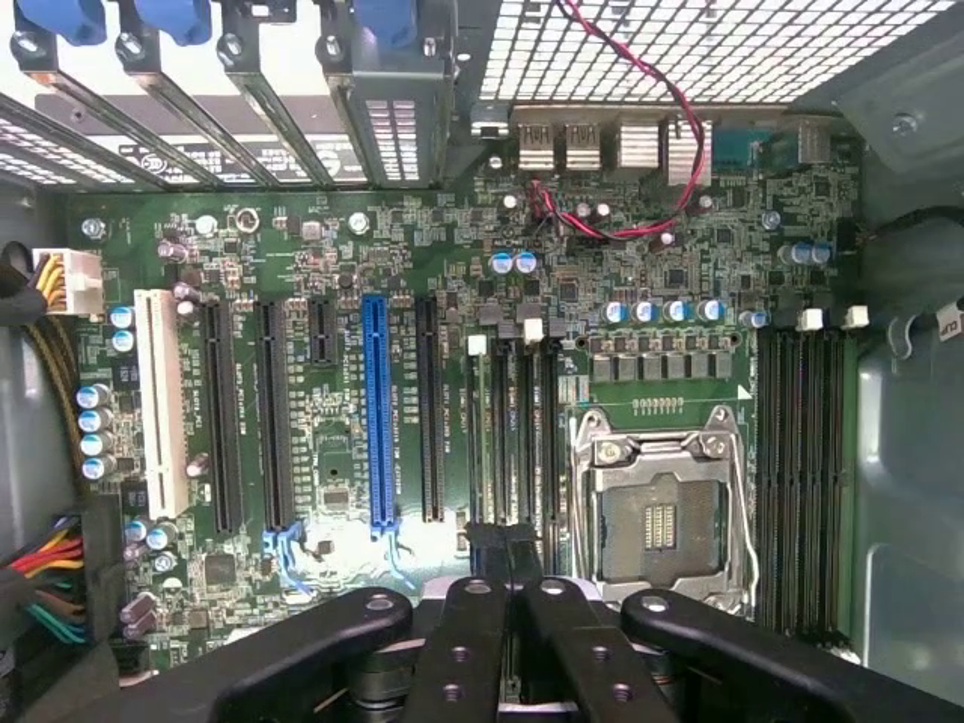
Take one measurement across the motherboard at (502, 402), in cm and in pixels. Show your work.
True size: about 27.2 cm
Edge pixels: (88, 434), (756, 384)
Size in the image = sqrt((756 - 88)^2 + (434 - 384)^2) = 670 px
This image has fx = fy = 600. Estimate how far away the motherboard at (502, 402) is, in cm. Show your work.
Depth = focal length * true size / size in the image = 600 * 27.2 / 670 = 24.4 cm
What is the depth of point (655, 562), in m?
0.25
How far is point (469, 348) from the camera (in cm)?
22.2
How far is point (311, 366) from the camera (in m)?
0.24
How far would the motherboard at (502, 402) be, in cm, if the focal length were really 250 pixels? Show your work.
Depth = focal length * true size / size in the image = 250 * 27.2 / 670 = 10.1 cm
